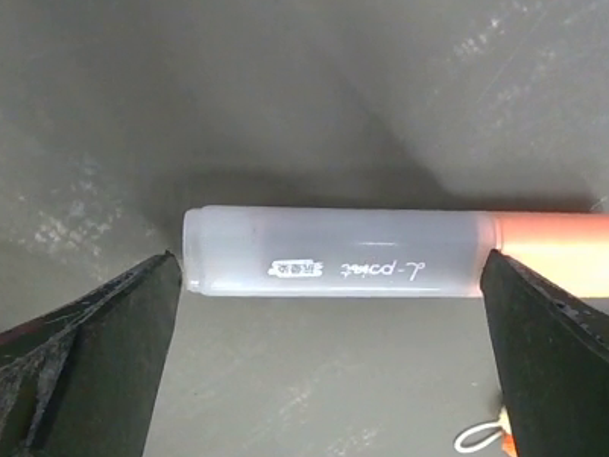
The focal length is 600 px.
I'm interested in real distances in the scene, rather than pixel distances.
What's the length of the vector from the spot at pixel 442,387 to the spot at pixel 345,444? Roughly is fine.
0.04 m.
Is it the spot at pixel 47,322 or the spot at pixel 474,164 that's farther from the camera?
The spot at pixel 474,164.
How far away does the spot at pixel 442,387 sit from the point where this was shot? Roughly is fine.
0.19 m.
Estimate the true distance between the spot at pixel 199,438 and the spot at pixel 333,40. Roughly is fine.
0.13 m.
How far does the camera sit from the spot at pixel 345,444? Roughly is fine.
0.20 m.
